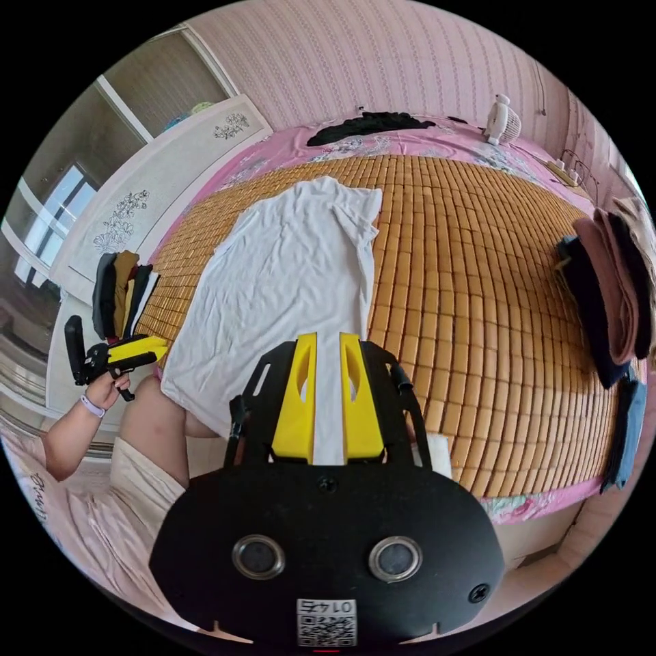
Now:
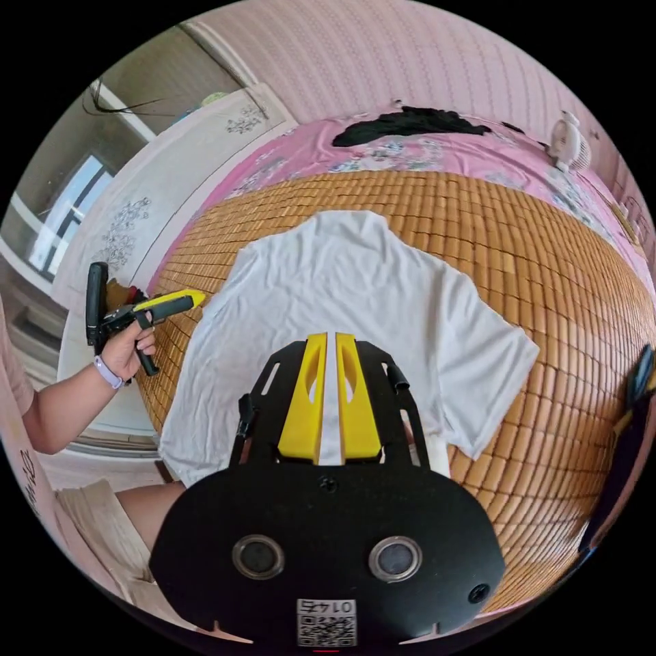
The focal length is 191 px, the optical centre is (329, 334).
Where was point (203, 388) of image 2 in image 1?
[219, 295]
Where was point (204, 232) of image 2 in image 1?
[202, 215]
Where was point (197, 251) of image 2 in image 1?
[197, 228]
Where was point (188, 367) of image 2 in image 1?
[203, 290]
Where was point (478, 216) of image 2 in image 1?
[408, 174]
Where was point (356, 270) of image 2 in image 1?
[330, 206]
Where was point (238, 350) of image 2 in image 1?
[251, 261]
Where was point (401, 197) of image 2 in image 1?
[357, 171]
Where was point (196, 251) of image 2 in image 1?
[196, 228]
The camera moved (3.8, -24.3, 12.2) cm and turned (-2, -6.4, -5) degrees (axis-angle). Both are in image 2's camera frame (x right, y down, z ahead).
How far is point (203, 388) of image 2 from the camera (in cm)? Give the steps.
Same point in image 1: (219, 295)
Lens distortion: too large to triangulate
Depth ≈ 33.4 cm
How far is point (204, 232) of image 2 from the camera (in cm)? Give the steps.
Same point in image 1: (202, 215)
Lens distortion: too large to triangulate
Depth ≈ 66.1 cm
